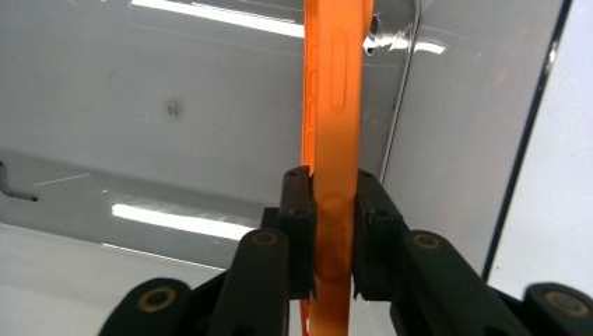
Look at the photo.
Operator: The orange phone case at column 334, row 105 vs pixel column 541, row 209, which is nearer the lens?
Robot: The orange phone case at column 334, row 105.
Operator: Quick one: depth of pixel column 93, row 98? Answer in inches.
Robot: Around 6.3 in.
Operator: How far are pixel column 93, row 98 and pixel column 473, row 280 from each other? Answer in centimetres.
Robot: Around 18.5 cm.
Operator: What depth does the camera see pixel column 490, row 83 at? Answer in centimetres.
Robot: Around 14.6 cm.
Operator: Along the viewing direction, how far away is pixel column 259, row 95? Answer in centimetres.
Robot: Around 15.4 cm.
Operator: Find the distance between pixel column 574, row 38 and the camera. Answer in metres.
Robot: Around 0.141 m.
